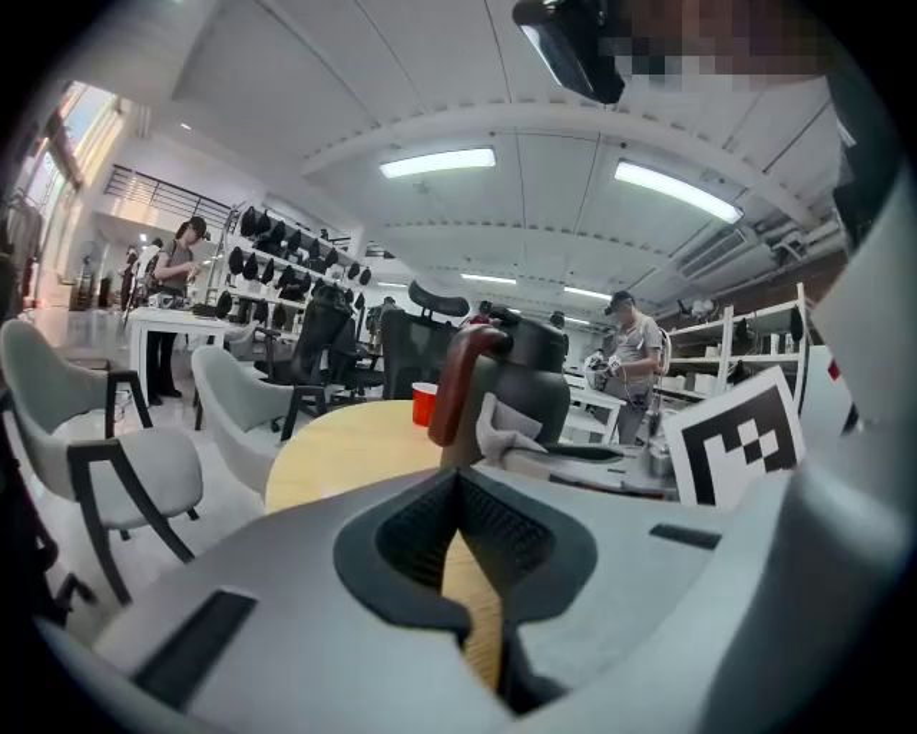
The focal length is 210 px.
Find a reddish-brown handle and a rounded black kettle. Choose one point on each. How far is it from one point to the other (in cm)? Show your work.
Reddish-brown handle: pixel (482, 337), depth ≈ 18.4 cm
Rounded black kettle: pixel (510, 357), depth ≈ 21.6 cm
Gap across the image ≈ 3.7 cm
Depth gap = 21.6 − 18.4 = 3.2 cm
Total distance = √(gap across the image² + depth gap²) = √(3.7² + 3.2²) = 4.9 cm
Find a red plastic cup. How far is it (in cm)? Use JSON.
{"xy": [424, 393], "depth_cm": 42.1}
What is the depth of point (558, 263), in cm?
375.8
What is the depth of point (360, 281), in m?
3.119
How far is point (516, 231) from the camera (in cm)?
304.8
